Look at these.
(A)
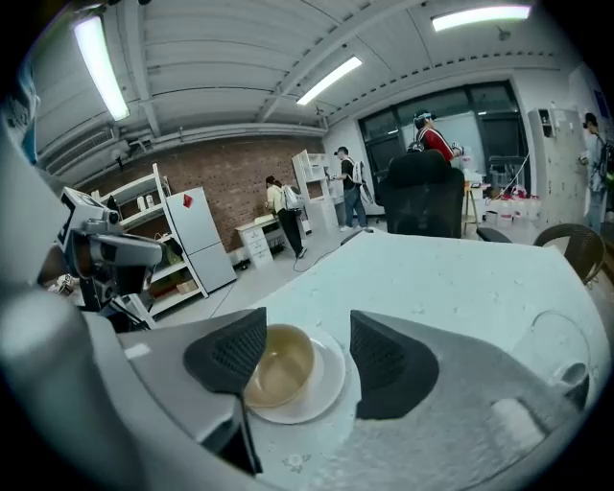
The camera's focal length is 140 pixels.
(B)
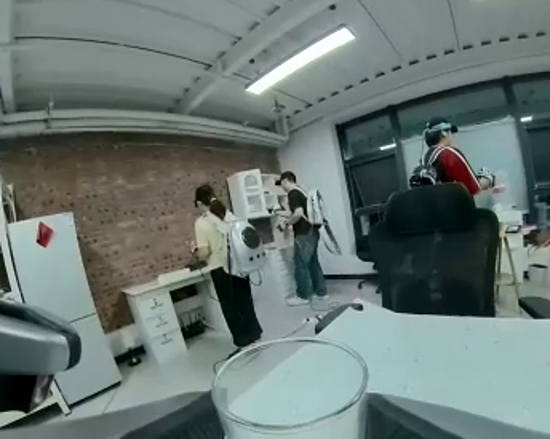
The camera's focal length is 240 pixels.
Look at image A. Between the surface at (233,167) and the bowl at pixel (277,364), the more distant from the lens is the surface at (233,167).
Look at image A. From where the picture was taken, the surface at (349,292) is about 1.0ft away.
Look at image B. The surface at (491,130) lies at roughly 8.1ft from the camera.
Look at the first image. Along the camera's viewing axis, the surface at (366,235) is 1.8ft out.
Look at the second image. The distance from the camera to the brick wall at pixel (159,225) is 9.1ft.
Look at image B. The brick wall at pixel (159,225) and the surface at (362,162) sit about 10.0ft from each other.
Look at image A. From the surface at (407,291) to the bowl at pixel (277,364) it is 0.9ft.
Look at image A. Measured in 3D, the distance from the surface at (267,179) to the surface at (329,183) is 5.9ft.
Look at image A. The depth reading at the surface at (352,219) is 9.8ft.
